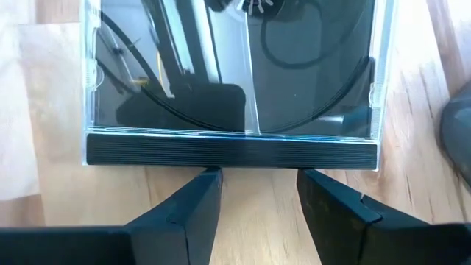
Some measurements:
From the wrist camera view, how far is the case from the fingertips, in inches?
Around 1.7 inches to the case.
